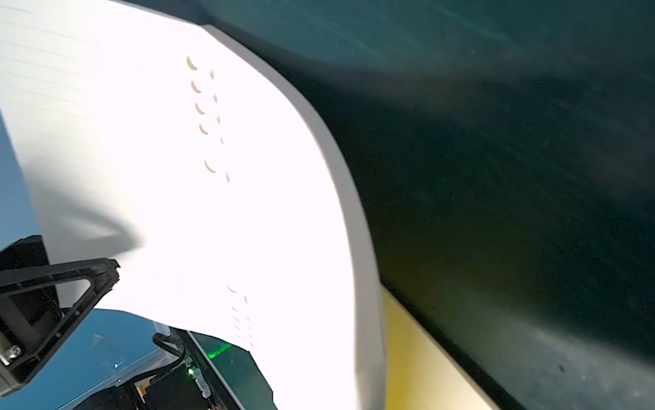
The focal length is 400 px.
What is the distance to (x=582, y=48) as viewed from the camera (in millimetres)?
65

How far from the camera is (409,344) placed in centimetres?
12.9

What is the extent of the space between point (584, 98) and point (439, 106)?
0.03m

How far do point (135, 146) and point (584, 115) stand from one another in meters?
0.20

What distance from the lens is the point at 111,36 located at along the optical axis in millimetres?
175

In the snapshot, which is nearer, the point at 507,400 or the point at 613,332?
the point at 613,332

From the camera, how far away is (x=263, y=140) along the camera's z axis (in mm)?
150

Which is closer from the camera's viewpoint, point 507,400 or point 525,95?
point 525,95

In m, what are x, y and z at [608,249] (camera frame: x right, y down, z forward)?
(0.053, 0.008, 0.072)

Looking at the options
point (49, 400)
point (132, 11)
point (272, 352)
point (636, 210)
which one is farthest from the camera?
point (49, 400)

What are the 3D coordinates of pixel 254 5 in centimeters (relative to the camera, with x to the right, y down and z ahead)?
(-2.3, -6.0, 13.4)

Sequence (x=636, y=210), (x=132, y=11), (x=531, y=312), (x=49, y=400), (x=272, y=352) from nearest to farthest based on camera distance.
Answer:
(x=636, y=210)
(x=531, y=312)
(x=132, y=11)
(x=272, y=352)
(x=49, y=400)

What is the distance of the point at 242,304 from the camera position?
0.24 m

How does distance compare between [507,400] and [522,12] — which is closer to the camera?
[522,12]

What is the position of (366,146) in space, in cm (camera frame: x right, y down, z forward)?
(1.1, -1.5, 11.5)

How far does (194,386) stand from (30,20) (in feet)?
1.38

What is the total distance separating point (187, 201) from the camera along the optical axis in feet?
0.71

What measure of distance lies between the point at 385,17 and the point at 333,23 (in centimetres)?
1.9

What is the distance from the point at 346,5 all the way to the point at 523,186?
6.0cm

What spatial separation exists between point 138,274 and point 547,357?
238 millimetres

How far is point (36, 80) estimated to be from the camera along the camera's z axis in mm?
192

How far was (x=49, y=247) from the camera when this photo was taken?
24.7cm

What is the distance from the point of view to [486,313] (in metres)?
0.10
